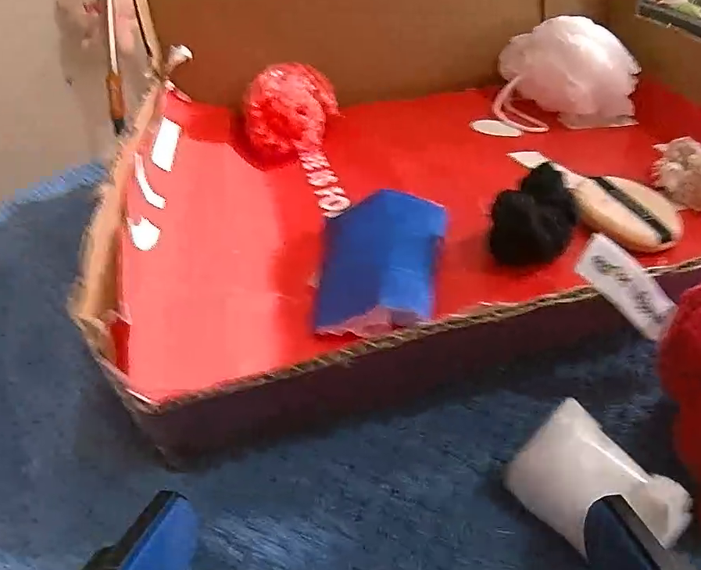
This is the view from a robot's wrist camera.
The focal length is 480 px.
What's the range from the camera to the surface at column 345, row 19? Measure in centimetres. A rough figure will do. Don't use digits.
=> thirty centimetres
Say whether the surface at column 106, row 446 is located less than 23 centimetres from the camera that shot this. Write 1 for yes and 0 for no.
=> 1
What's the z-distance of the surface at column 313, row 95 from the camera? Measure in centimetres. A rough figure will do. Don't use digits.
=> twenty-eight centimetres
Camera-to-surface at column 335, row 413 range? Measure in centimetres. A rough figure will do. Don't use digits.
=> thirteen centimetres
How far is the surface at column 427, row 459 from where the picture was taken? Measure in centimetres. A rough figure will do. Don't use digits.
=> thirteen centimetres
